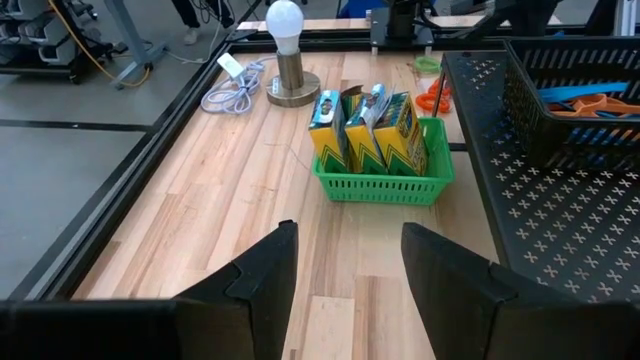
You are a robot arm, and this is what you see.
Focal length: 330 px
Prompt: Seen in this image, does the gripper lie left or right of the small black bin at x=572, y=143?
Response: Left

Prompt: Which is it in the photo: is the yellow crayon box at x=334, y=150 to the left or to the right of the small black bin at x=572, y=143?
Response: Left

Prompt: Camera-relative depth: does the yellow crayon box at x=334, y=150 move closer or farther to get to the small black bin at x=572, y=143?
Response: Closer

